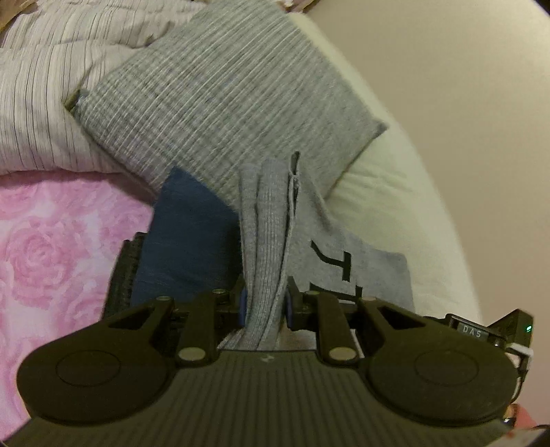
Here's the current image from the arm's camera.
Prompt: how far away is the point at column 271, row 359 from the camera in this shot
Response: 6.0 centimetres

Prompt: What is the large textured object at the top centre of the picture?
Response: It is a grey pillow.

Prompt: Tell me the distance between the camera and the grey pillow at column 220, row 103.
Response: 29.1 centimetres

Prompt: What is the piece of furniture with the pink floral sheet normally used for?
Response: Sleeping or resting

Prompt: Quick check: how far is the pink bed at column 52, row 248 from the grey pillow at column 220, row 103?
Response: 28.3 centimetres

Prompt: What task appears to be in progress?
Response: Handling or folding clothes

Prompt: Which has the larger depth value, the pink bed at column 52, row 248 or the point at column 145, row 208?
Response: The point at column 145, row 208

